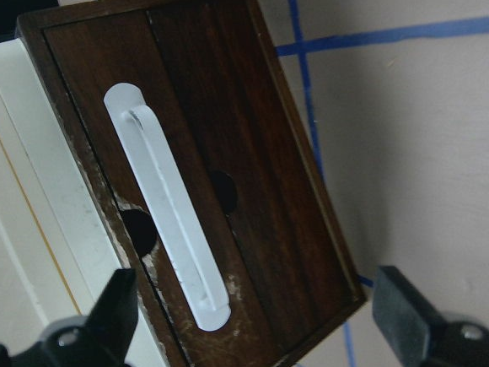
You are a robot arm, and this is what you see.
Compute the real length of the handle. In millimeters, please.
207 mm

